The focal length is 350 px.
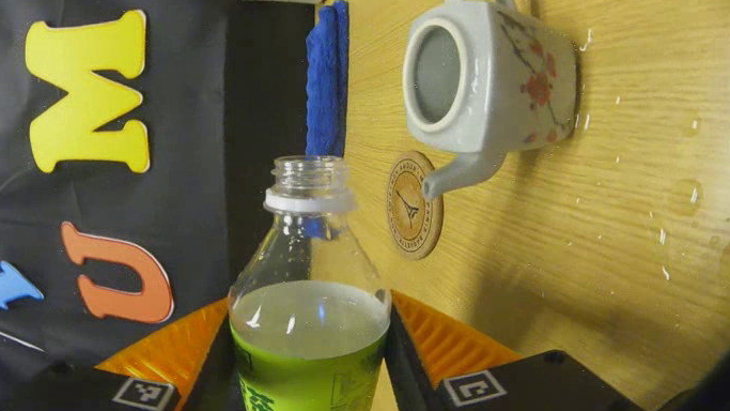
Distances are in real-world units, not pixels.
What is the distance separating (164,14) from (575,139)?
0.64 meters

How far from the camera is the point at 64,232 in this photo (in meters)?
0.54

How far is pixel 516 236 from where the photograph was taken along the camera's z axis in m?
0.16

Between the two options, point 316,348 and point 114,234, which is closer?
point 316,348

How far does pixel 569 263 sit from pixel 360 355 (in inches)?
3.75

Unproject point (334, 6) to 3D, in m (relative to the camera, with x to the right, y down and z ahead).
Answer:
(-0.030, -0.288, 0.371)

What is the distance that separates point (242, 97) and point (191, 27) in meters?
0.18

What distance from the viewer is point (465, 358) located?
95mm

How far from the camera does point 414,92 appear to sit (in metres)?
0.12

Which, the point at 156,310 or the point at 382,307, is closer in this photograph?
the point at 382,307

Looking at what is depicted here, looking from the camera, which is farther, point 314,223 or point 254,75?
point 254,75

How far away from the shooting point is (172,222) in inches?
23.52

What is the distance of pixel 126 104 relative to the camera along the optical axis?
481 millimetres

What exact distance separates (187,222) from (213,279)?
0.525 feet

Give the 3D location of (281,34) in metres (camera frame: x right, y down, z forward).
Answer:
(-0.141, -0.345, 0.526)

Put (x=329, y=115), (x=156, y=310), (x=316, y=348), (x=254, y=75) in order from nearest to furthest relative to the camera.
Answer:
1. (x=316, y=348)
2. (x=329, y=115)
3. (x=254, y=75)
4. (x=156, y=310)

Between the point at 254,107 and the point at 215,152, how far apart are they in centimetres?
11.9

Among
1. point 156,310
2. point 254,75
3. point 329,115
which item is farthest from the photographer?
point 156,310

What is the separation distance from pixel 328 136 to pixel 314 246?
353 millimetres

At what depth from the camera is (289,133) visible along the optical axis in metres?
0.60

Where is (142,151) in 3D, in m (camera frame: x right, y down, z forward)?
(-0.408, -0.103, 0.526)

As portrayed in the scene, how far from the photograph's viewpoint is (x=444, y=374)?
0.09 meters

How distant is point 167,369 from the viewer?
0.259 ft
